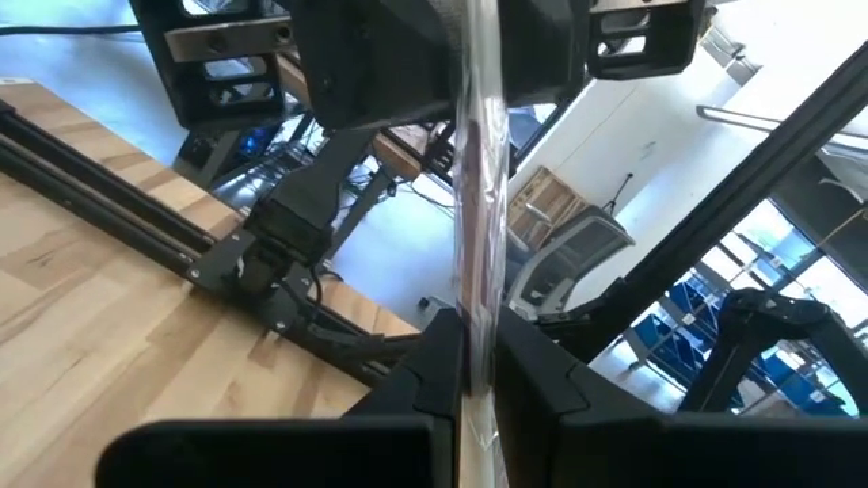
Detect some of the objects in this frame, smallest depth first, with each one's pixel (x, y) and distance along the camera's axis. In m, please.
gray office chair: [541, 282]; 2.373 m
blue chair: [795, 387]; 4.480 m
wooden crate: [544, 190]; 4.928 m

